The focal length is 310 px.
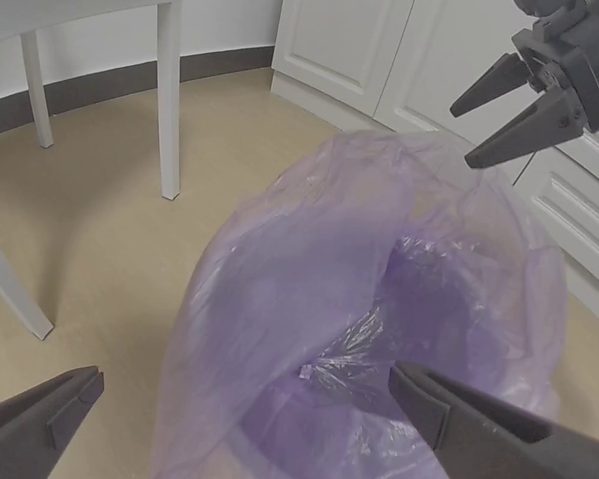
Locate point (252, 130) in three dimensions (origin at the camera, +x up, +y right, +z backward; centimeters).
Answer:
(29.4, -12.0, -80.5)

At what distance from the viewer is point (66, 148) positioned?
22.57 inches

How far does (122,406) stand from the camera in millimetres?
308

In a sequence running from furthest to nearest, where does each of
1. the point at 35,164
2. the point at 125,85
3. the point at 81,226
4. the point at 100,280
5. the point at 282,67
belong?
1. the point at 282,67
2. the point at 125,85
3. the point at 35,164
4. the point at 81,226
5. the point at 100,280

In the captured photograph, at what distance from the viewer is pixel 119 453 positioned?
0.272m

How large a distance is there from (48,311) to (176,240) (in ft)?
0.760

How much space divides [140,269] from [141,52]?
0.716 metres

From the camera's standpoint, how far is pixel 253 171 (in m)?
0.679

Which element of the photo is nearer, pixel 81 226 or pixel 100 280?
pixel 100 280

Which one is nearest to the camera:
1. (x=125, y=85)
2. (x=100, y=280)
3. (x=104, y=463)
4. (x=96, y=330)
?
(x=104, y=463)

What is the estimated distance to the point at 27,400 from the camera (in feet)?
0.178

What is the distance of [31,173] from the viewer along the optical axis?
49.6 centimetres

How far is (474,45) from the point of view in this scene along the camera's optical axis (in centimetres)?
58.6

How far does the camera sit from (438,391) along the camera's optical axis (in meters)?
0.077

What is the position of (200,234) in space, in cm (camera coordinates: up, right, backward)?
(0.7, -16.8, -51.8)

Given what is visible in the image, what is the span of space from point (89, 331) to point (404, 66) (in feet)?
2.810

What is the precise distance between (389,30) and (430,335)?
735mm

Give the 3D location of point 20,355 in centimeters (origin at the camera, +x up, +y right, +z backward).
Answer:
(-16.1, -35.0, -29.2)

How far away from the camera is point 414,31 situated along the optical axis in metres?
0.648

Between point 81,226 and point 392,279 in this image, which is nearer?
point 392,279

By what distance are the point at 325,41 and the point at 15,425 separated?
38.19 inches

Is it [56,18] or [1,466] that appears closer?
[1,466]

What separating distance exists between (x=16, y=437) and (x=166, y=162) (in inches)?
20.47
